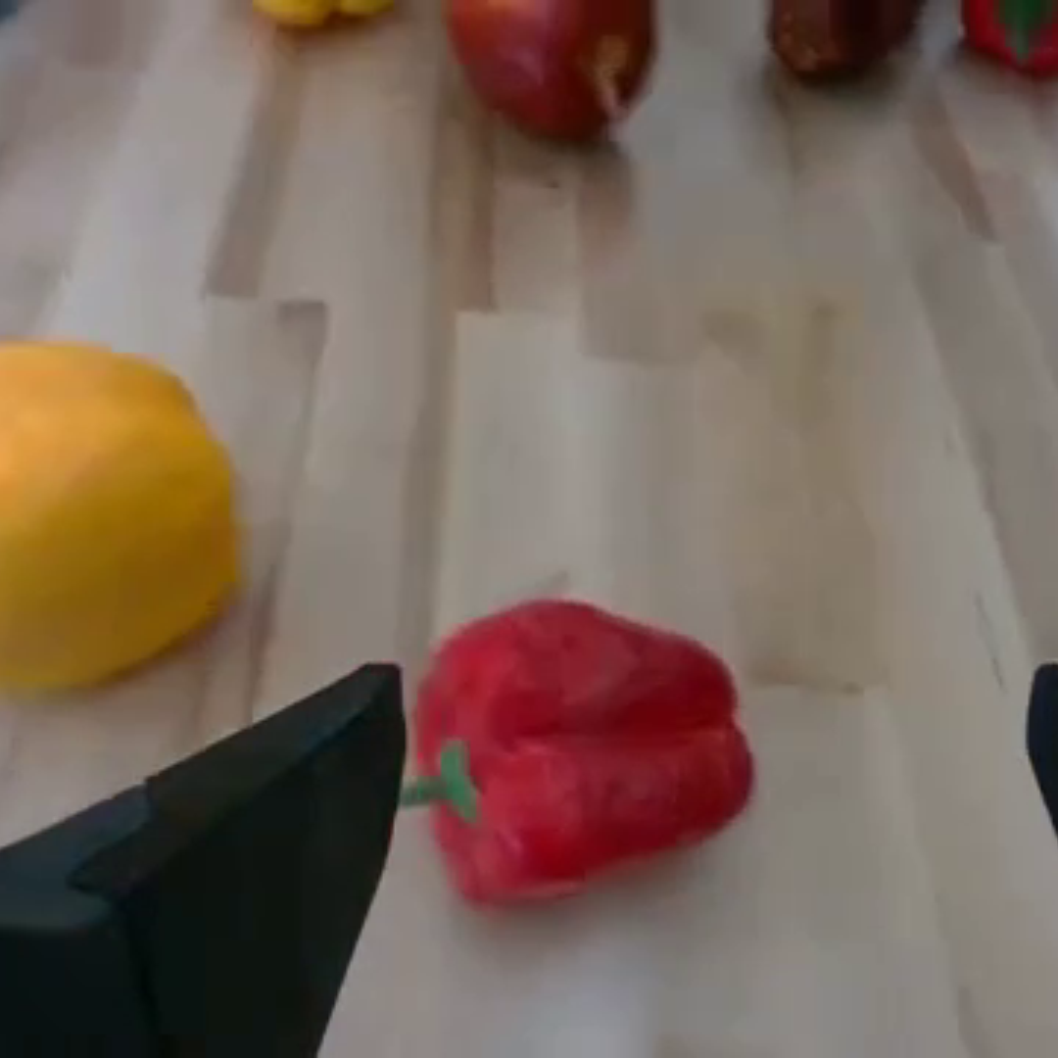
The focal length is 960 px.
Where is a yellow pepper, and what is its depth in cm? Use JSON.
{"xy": [24, 465], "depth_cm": 19.9}
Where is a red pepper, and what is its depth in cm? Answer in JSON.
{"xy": [586, 762], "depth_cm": 19.2}
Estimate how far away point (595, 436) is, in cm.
31.2
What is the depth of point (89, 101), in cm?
37.3
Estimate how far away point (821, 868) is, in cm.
24.4
